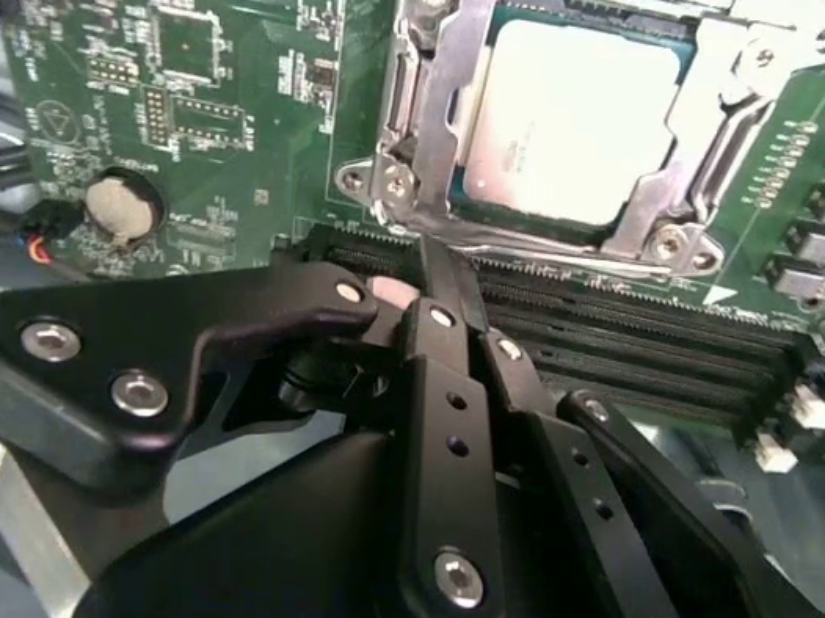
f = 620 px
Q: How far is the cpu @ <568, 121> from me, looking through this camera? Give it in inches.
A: 5.5 in.
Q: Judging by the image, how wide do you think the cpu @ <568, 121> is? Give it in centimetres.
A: 4.4 cm.
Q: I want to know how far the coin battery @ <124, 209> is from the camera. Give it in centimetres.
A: 18.0 cm.
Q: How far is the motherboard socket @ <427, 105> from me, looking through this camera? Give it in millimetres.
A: 145 mm.
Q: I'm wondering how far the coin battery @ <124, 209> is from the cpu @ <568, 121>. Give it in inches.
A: 4.9 in.
